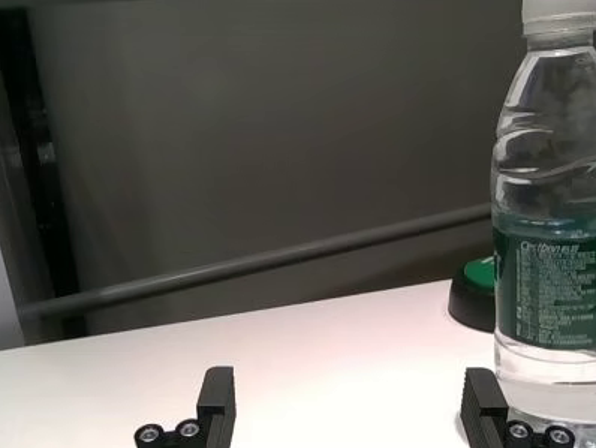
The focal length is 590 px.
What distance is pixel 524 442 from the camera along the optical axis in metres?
0.133

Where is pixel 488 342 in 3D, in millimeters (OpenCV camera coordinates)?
(136, 84, 414)

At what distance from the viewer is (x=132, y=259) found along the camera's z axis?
2.930 ft

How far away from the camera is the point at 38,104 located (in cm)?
81.4

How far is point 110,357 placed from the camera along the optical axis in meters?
0.446

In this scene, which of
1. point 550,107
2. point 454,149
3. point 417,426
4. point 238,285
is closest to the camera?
point 550,107

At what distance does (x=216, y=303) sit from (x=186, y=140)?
26.7cm

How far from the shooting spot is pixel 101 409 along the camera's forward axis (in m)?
0.377

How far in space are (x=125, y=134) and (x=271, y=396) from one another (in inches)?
22.40

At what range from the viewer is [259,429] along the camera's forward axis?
0.345 m

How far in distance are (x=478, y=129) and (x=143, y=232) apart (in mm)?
602

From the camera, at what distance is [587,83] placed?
0.237 m

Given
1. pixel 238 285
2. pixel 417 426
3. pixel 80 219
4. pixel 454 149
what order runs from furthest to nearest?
1. pixel 454 149
2. pixel 238 285
3. pixel 80 219
4. pixel 417 426

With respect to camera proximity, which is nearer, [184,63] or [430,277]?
[184,63]

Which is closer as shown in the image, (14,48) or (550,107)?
(550,107)

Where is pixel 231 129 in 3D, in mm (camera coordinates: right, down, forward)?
(-99, -142, 886)

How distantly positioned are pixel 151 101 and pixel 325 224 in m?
0.338

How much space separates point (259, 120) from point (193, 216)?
17.7 cm

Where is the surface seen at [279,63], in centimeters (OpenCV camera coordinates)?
(-2.8, -24.1, 88.5)

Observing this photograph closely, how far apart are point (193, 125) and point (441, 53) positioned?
0.432 meters

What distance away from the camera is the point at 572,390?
259 millimetres

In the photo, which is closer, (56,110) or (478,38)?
(56,110)

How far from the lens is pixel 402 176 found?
1.008 meters
